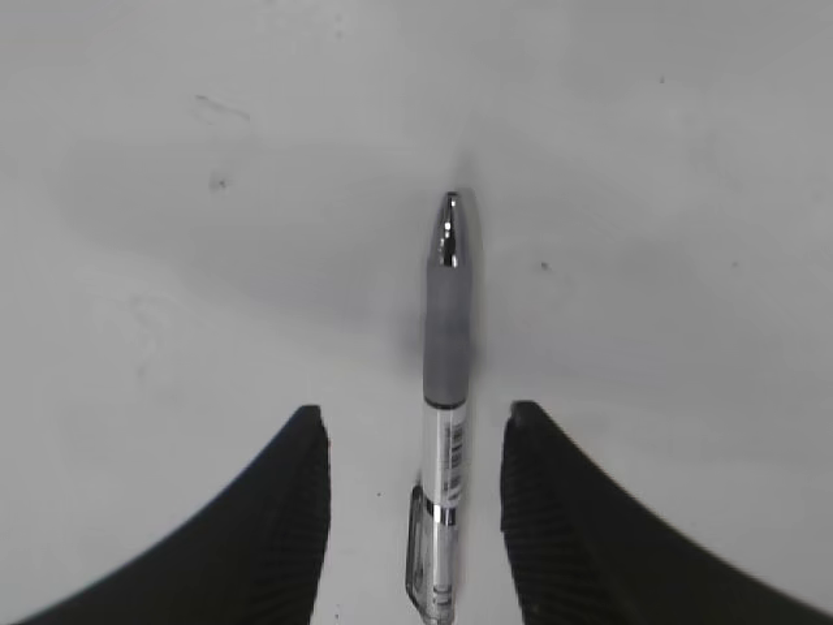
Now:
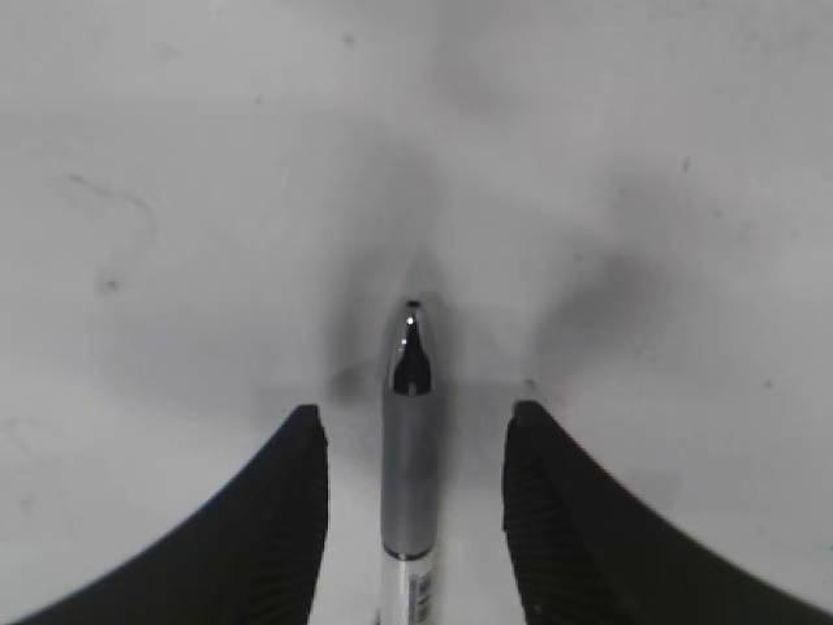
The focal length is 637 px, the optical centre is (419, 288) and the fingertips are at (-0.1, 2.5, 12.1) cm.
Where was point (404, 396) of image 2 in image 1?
[446, 267]
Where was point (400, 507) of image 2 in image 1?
[439, 357]
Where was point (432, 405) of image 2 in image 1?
[466, 281]
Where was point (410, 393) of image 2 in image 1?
[452, 264]
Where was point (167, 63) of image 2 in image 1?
out of view
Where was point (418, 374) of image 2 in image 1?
[457, 250]
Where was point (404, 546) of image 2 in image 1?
[442, 394]
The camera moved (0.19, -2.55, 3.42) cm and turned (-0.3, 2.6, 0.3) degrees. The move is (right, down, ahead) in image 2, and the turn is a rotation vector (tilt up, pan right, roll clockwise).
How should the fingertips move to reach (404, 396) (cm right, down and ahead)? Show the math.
In image 1: (446, 267)
Lens distortion: small
Without the rotation = (446, 267) rotated by (0.3, -2.6, -0.3) degrees = (417, 264)
Shift in y = 264 − 396 = -132 px
Pixels from centre = 264 − 288 = -24 px
Depth = (focal length × move down − pixels from centre × move ahead) / shift = (637 × (-2.55) − (-24) × 3.42) / (-132) = (-1624.35 − (-82.08)) / (-132) = -1542.27 / (-132) = 11.7 cm
Right of the camera = (x − centre x) × depth / focal length = (404 − 419) × 11.7 / 637 = -0.3 cm
Down from the camera = (y − centre y) × depth / focal length = (396 − 288) × 11.7 / 637 = 2.0 cm
Offset = (right, down, depth) − fingertips = (-0.3, 2.0, 11.7) − (-0.1, 2.5, 12.1) = (-0.2, -0.5, -0.4) cm
Between the fingers? yes
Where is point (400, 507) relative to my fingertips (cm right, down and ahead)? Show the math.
In image 1: (439, 357)
Lens distortion: small
Without the rotation = (439, 357) rotated by (0.3, -2.6, -0.3) degrees = (410, 354)
Shift in y = 354 − 507 = -153 px
Pixels from centre = 354 − 288 = 66 px
Depth = (focal length × move down − pixels from centre × move ahead) / shift = (637 × (-2.55) − 66 × 3.42) / (-153) = (-1624.35 − 225.72) / (-153) = -1850.07 / (-153) = 12.1 cm
Right of the camera = (x − centre x) × depth / focal length = (400 − 419) × 12.1 / 637 = -0.4 cm
Down from the camera = (y − centre y) × depth / focal length = (507 − 288) × 12.1 / 637 = 4.2 cm
Offset = (right, down, depth) − fingertips = (-0.4, 4.2, 12.1) − (-0.1, 2.5, 12.1) = (-0.3, 1.7, 0.0) cm
Between the fingers? maybe
